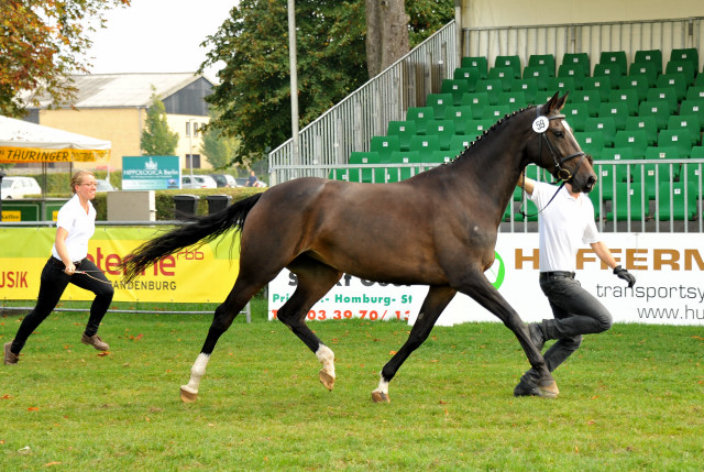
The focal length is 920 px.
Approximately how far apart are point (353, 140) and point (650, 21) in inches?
305

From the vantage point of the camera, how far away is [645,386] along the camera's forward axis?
7.64m

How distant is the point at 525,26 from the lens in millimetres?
21234

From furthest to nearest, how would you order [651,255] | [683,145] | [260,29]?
[260,29] > [683,145] > [651,255]

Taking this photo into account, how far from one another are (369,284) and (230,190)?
16.2 m

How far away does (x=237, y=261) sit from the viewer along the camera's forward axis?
12.6m

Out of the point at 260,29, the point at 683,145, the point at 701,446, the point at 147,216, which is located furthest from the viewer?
the point at 260,29

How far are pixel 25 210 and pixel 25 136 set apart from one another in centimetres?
324

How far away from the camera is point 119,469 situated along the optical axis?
5.18 meters

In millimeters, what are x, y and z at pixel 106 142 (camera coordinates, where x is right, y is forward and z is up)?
(-5982, 22391, 2275)

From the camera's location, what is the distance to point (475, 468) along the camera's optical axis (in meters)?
5.08

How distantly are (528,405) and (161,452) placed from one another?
278 cm

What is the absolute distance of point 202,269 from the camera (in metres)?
12.7

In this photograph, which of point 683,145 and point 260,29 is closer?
point 683,145

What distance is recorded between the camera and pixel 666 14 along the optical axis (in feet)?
66.9

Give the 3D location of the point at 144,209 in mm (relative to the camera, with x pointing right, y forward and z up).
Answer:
(-4602, 20422, 586)

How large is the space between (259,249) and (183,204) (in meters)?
8.32

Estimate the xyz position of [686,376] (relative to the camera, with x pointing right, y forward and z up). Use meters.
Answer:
(2.96, 8.12, -1.24)

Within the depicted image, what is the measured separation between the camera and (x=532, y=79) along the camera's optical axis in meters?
18.5

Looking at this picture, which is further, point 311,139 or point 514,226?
point 311,139

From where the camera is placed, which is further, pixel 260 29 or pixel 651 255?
pixel 260 29

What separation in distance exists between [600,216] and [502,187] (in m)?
5.31

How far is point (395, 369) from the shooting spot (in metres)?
7.22
